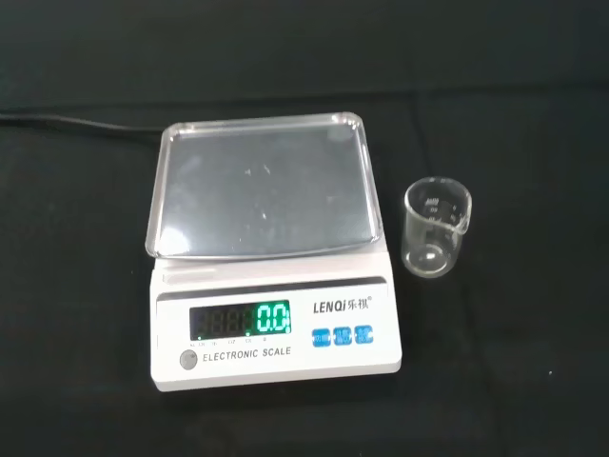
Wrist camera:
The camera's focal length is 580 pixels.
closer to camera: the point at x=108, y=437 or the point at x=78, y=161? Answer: the point at x=108, y=437
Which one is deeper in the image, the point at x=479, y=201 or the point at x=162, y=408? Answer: the point at x=479, y=201
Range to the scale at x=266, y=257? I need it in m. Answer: ~0.450 metres
